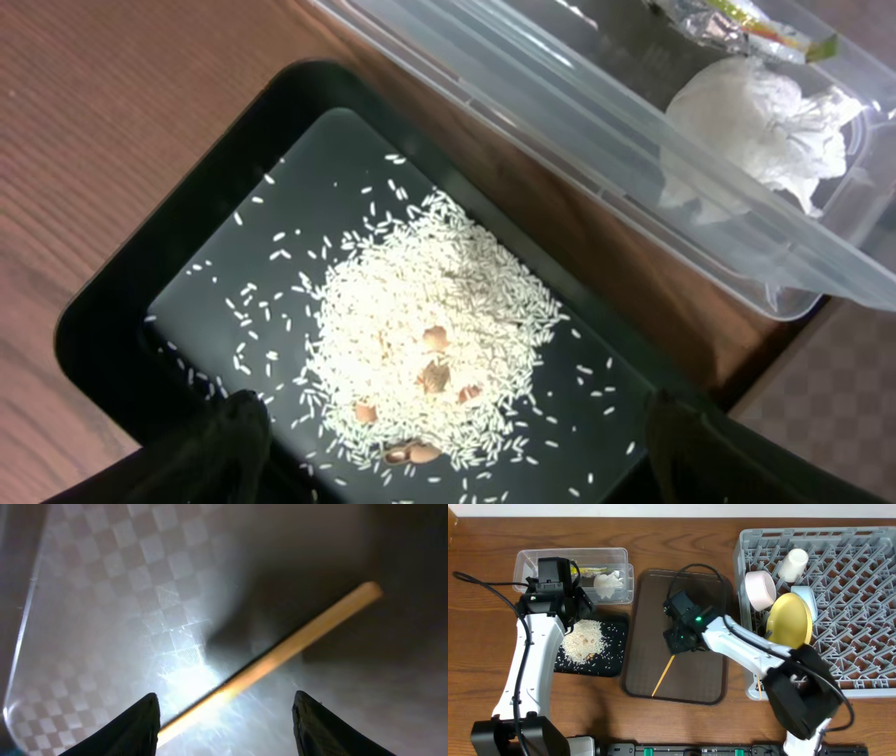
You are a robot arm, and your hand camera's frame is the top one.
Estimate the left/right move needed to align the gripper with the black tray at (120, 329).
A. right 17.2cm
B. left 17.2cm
B. left 17.2cm
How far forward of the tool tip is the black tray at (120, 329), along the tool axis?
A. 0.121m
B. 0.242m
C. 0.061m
A. 0.121m
